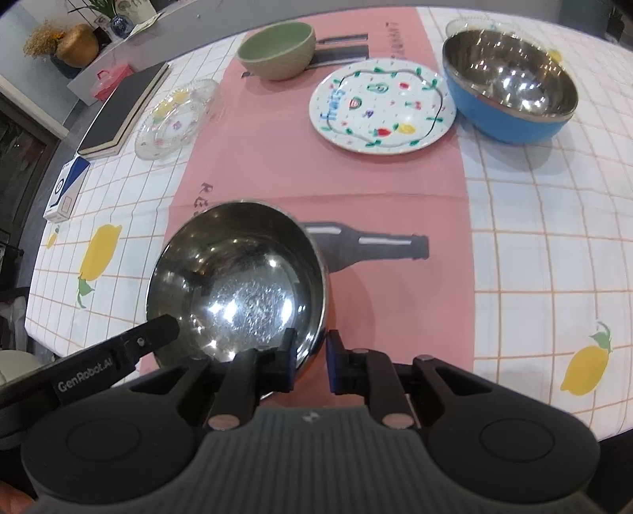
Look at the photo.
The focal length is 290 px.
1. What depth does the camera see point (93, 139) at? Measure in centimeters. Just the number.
39.1
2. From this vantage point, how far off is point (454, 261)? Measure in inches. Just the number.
7.9
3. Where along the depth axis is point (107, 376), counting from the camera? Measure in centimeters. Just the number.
9.7
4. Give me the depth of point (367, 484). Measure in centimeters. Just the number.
3.9
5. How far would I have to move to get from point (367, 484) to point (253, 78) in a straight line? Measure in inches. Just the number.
16.6
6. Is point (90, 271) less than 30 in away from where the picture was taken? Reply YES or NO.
YES.
